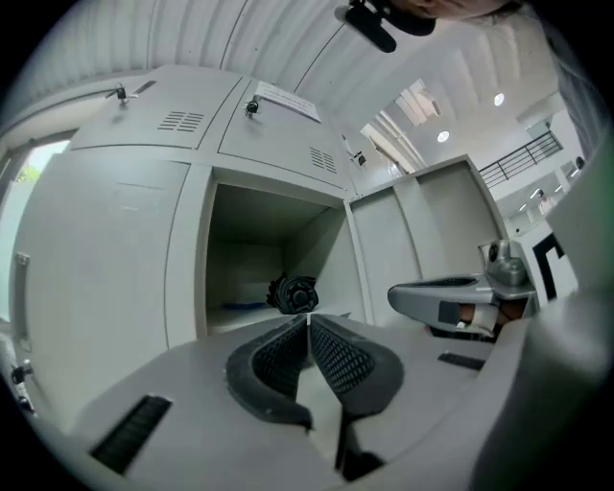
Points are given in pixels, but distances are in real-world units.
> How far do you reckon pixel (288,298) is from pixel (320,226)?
0.219 m
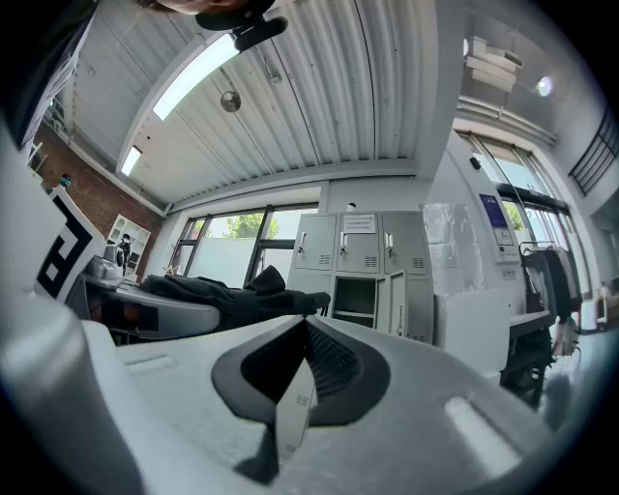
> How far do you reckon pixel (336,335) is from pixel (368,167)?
1.879 m
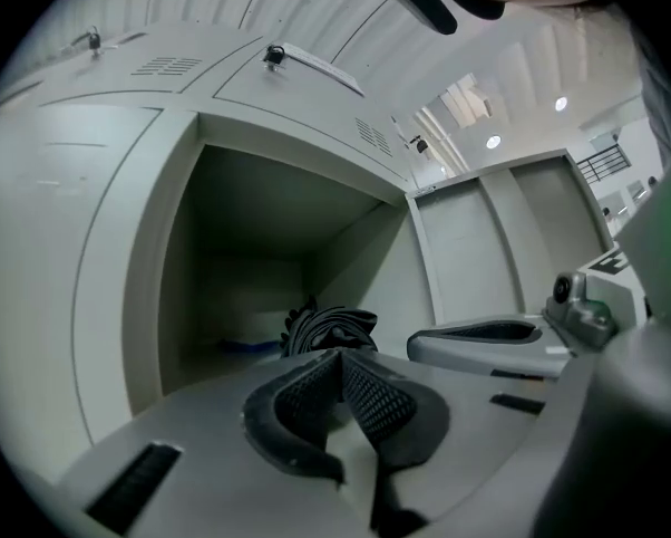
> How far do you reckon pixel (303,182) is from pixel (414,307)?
0.222 m
